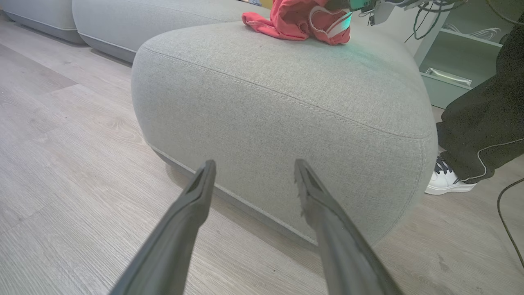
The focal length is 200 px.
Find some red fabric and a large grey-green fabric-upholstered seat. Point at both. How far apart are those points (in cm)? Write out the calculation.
Red fabric: pixel (286, 27), depth ≈ 36.0 cm
Large grey-green fabric-upholstered seat: pixel (254, 100), depth ≈ 27.8 cm
Gap in the image plane ≈ 16.1 cm
Depth gap = 36.0 − 27.8 = 8.2 cm
Straight-line distance = √(gap in the image plane² + depth gap²) = √(16.1² + 8.2²) = 18.1 cm
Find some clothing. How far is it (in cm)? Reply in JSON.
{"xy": [481, 126], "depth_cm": 54.5}
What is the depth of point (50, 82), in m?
0.86
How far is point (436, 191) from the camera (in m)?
0.62
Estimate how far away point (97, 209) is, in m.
0.45
